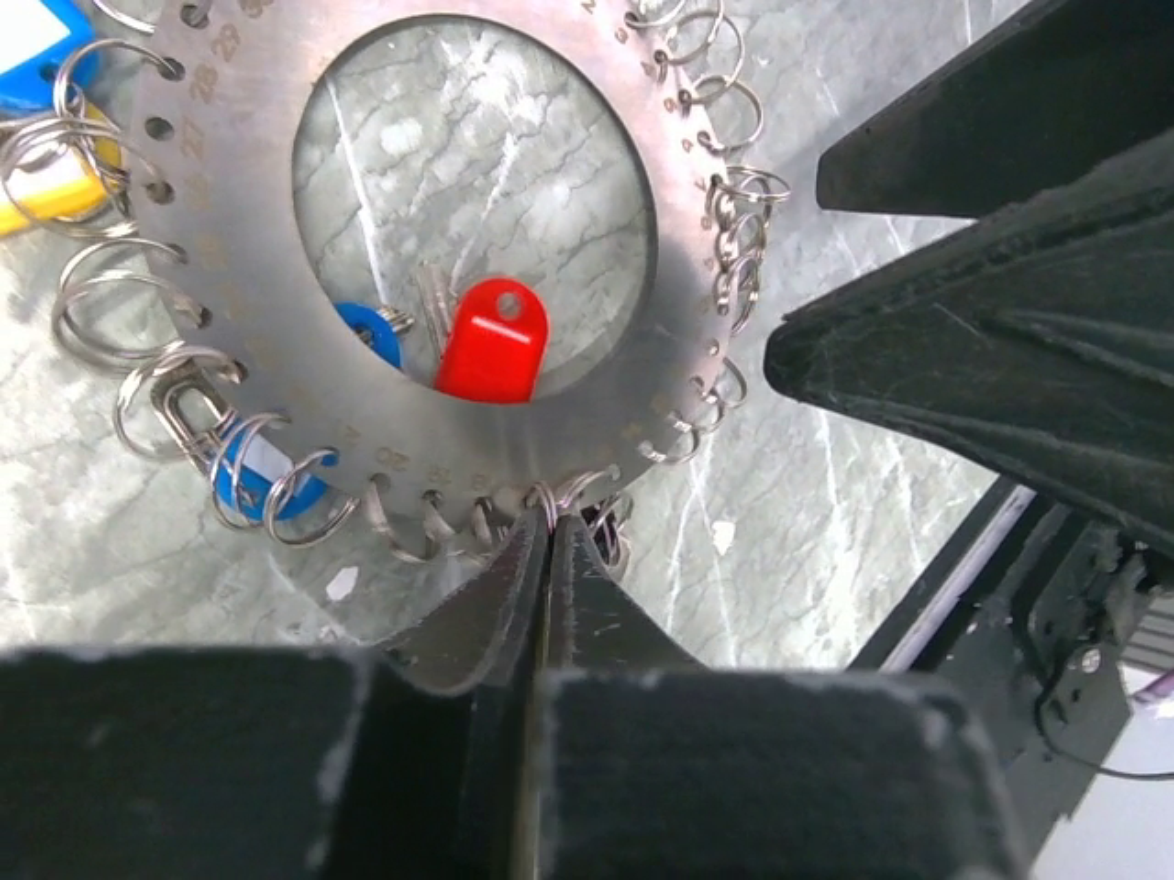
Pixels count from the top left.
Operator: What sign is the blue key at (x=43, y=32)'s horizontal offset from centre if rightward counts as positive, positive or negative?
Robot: negative
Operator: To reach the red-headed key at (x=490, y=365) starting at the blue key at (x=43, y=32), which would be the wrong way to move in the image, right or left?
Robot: left
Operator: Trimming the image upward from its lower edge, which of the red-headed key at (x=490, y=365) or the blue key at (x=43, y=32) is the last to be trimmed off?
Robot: the blue key
